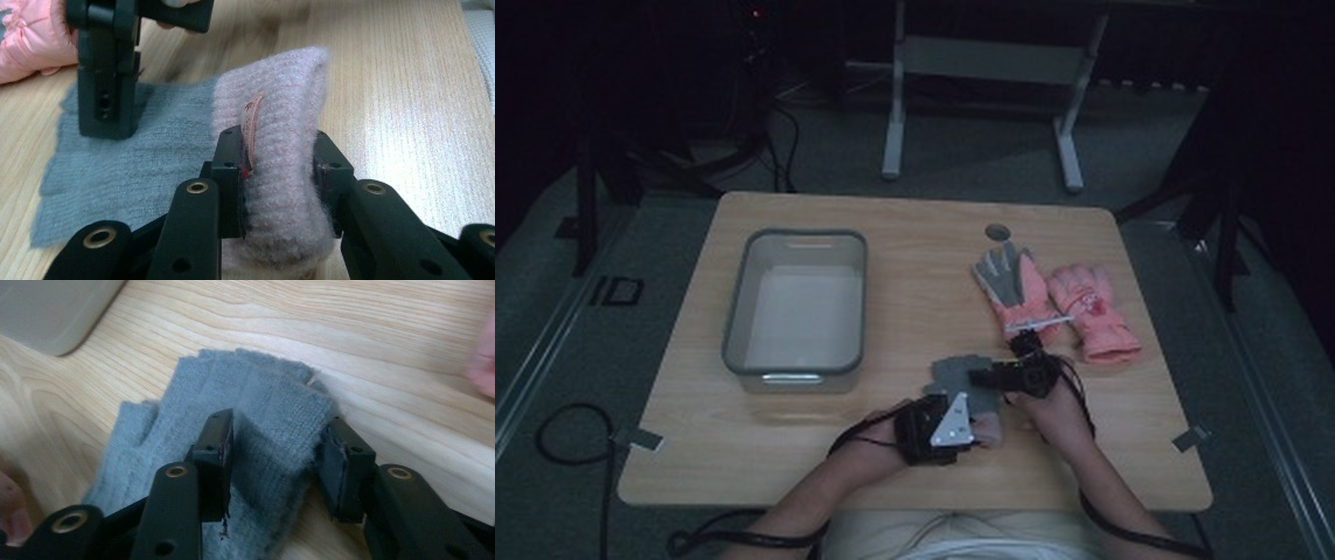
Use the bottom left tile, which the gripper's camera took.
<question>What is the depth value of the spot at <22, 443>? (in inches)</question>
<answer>7.5</answer>
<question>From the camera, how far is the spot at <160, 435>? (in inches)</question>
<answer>4.6</answer>
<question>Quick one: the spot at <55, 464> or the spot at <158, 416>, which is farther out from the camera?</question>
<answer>spot at <55, 464></answer>
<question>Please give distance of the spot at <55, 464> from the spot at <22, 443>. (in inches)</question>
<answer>1.8</answer>
